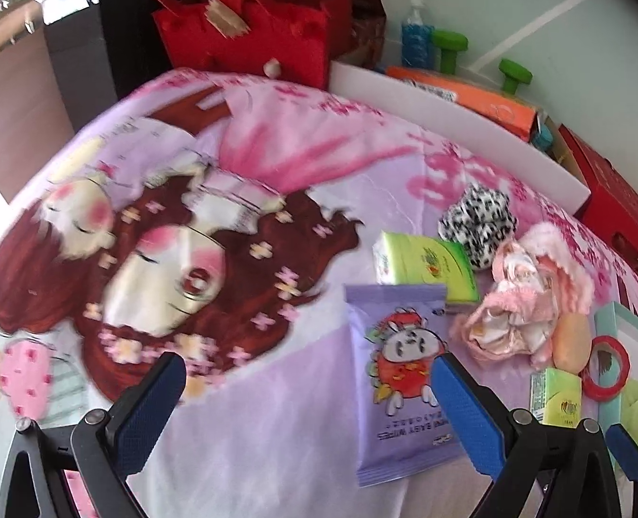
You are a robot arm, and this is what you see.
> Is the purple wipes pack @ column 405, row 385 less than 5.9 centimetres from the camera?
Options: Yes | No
No
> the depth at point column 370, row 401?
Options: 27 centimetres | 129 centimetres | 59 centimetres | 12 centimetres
12 centimetres
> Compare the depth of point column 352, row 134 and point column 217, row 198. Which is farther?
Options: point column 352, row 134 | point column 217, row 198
point column 352, row 134
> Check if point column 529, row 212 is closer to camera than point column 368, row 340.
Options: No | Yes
No
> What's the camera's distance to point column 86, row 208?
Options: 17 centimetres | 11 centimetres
17 centimetres
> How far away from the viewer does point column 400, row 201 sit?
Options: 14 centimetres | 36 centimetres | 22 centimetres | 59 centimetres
22 centimetres
